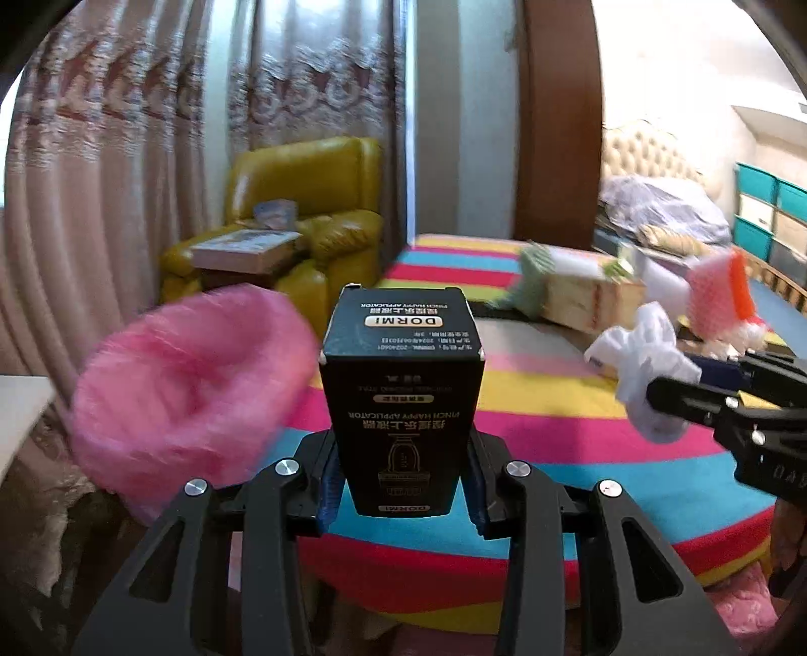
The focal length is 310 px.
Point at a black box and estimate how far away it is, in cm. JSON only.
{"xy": [404, 399], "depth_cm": 7.4}
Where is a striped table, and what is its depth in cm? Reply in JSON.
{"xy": [555, 429], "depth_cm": 18.9}
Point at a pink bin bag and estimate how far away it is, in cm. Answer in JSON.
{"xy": [187, 384], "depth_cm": 31.2}
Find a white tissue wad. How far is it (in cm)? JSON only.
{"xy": [646, 369], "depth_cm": 12.3}
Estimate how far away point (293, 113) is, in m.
1.425
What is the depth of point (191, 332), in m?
0.293
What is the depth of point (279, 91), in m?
1.329
